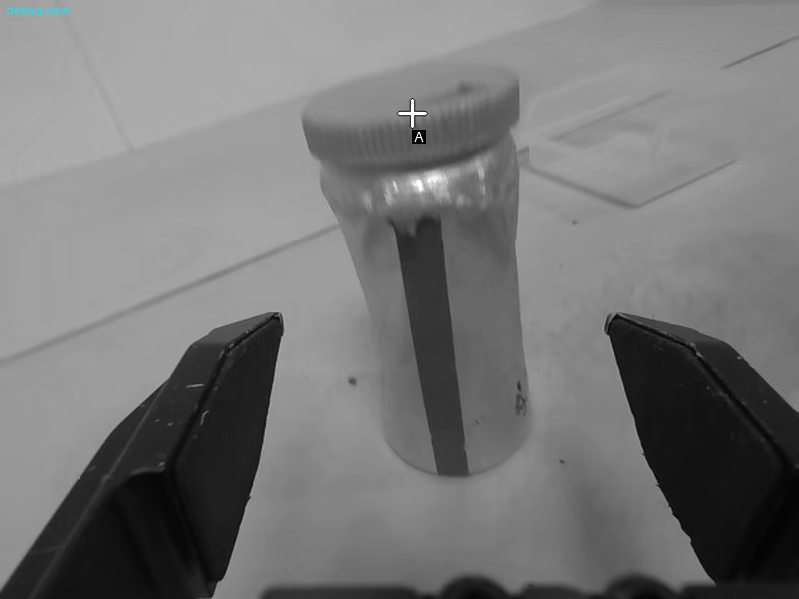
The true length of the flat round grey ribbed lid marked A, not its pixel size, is 4.7 centimeters.
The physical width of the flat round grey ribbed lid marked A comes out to 1.9 centimeters.
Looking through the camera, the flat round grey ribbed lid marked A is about 9.6 centimeters away.
